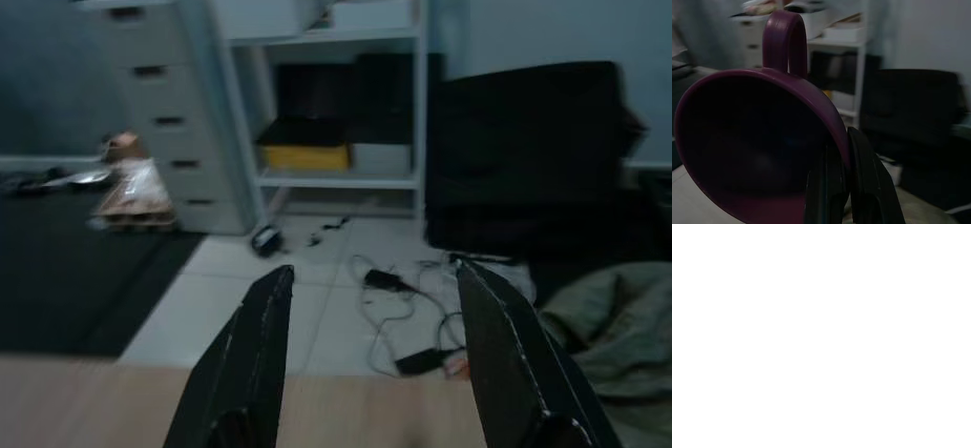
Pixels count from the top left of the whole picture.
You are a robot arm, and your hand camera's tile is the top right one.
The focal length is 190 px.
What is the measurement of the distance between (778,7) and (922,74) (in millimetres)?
827

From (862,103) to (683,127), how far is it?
0.998 metres

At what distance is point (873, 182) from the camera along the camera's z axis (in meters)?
0.067

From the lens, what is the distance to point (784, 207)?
0.378 feet

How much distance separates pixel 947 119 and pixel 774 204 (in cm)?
93.7

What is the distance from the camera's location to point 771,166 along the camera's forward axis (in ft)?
0.447

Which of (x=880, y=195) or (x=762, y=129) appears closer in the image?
(x=880, y=195)

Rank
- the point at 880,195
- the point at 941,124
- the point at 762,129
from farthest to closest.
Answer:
the point at 941,124, the point at 762,129, the point at 880,195

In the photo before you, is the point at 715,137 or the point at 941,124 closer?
the point at 715,137

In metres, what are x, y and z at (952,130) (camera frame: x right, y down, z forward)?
(0.583, 0.098, 0.845)

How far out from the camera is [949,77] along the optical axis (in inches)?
32.91

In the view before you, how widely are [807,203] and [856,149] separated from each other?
2.9 cm

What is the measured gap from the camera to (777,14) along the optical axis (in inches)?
3.61

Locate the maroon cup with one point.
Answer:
(756,149)

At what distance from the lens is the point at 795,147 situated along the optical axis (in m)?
0.145

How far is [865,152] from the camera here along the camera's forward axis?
0.259 feet

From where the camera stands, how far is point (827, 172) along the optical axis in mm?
70

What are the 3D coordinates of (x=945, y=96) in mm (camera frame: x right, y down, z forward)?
(553, -54, 847)
